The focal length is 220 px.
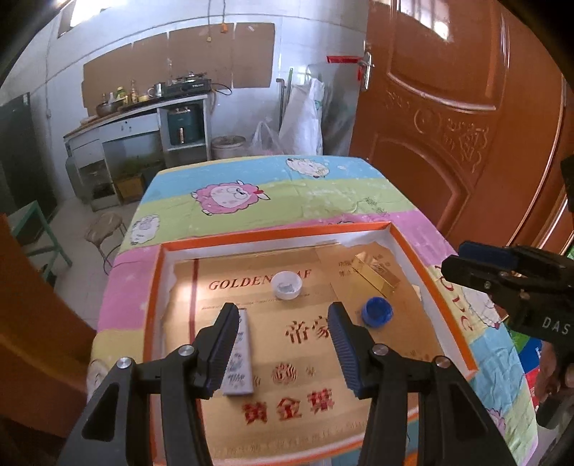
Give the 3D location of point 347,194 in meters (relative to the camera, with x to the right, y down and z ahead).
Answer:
(0.117, -0.105, 0.391)

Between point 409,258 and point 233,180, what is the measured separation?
1.099 feet

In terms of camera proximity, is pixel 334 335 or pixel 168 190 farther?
pixel 168 190

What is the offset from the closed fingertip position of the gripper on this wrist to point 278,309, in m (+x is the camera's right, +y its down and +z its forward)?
(-0.006, 0.023, 0.081)

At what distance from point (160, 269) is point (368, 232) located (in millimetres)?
260

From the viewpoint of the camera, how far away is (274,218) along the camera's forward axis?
321 mm

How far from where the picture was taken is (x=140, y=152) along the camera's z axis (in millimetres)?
1409

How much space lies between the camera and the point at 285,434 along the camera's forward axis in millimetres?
130

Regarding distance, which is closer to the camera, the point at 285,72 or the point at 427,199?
the point at 427,199

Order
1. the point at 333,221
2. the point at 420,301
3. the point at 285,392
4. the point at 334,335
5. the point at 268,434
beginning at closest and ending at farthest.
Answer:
the point at 334,335
the point at 268,434
the point at 285,392
the point at 420,301
the point at 333,221

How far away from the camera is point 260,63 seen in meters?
1.353

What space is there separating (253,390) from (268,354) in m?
0.035

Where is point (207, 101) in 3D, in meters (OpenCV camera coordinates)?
(-0.513, -0.989, 1.145)

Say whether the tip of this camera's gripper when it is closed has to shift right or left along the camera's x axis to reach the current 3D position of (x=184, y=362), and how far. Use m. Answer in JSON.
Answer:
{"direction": "left", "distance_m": 0.037}

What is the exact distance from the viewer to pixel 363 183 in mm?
433

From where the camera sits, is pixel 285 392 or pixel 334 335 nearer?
pixel 334 335

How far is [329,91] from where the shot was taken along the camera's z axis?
1307 mm

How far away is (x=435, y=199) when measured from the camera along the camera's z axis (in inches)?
22.24

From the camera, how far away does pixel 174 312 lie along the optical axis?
198 mm

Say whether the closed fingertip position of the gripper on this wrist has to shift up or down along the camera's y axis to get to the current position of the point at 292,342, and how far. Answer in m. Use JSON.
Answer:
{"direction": "down", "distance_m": 0.048}

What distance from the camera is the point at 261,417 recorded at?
140 millimetres

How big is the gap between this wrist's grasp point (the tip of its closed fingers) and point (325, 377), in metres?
0.090

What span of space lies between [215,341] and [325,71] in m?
2.212

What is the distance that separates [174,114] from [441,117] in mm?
1556

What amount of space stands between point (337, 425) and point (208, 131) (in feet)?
5.579

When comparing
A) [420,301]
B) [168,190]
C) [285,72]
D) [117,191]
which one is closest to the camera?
[420,301]

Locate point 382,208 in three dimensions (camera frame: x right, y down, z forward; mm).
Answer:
(178, -77, 369)
